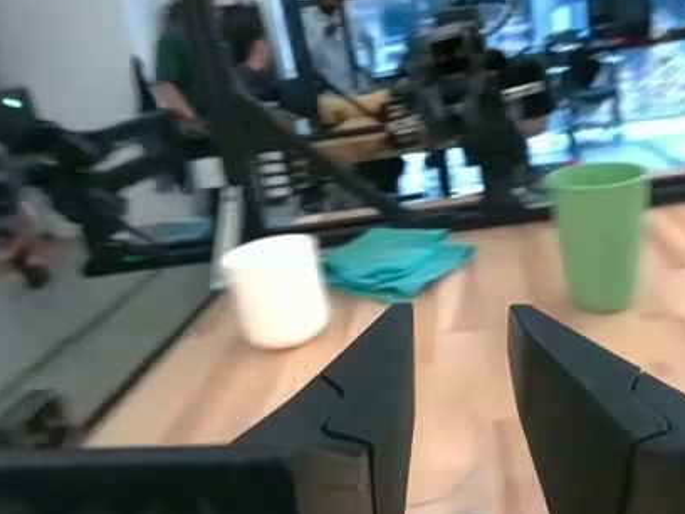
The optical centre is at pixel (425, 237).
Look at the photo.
Question: Camera-frame coordinates of the green tumbler (x right, y up, z backward), in inches?
Answer: (5.7, 1.4, -17.8)

